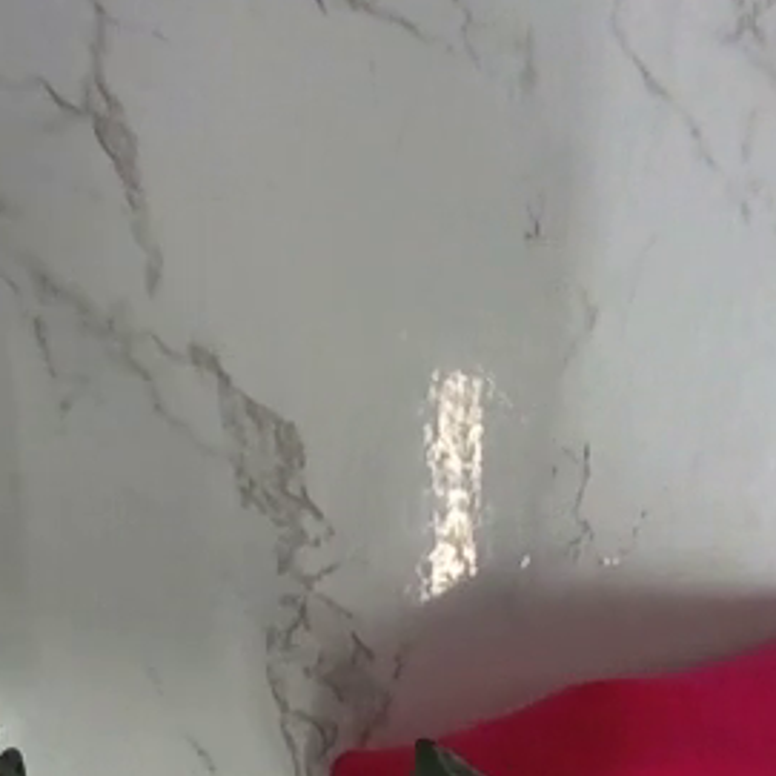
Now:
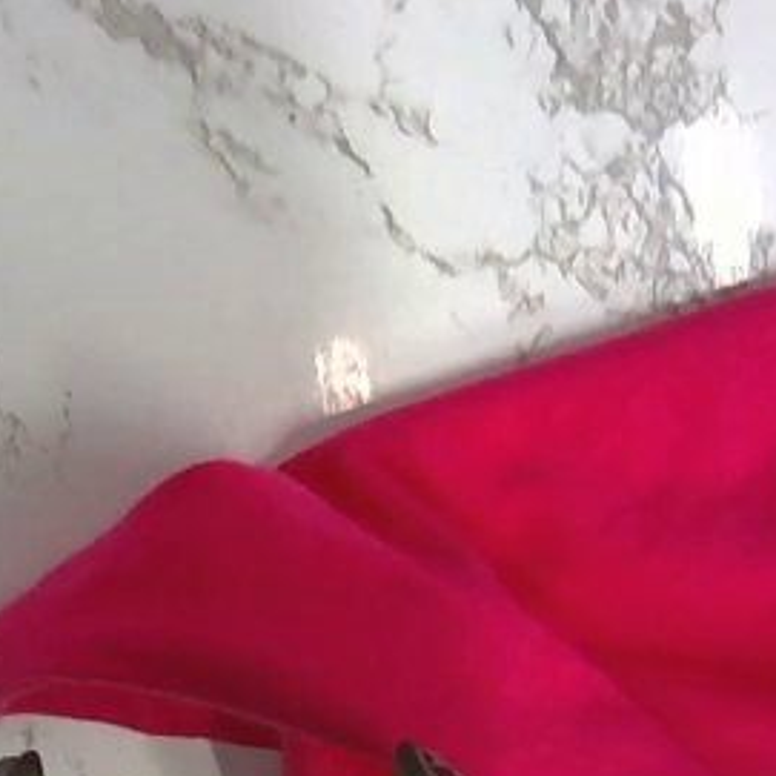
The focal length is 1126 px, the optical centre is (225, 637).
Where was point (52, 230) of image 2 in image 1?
[699, 355]
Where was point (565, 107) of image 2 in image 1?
out of view
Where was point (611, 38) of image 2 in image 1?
out of view
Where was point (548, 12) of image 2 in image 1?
out of view
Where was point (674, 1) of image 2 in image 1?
out of view
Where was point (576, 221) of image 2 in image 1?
out of view
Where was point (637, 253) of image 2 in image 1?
out of view
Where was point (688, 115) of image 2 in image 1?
out of view
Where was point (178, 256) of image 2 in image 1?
out of view
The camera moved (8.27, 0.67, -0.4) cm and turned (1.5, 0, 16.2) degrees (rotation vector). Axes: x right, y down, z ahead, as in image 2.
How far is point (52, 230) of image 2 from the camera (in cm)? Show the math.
Same point in image 1: (699, 355)
Lens distortion: small
With the camera's turn undone = (699, 355) rotated by (-1.5, 0, -16.2) degrees = (603, 266)
Shift in x = 603 − 52 = 551 px
Pixels from centre = 603 − 225 = 378 px
Depth = (focal length × move right − pixels from centre × move ahead) / shift = (1126 × 8.27 − 378 × (-0.4)) / 551 = (9312.02 − (-151.2)) / 551 = 9463.22 / 551 = 17.2 cm
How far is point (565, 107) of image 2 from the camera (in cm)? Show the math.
Same point in image 1: out of view, so can't triangulate
Depth ≈ 18.5 cm
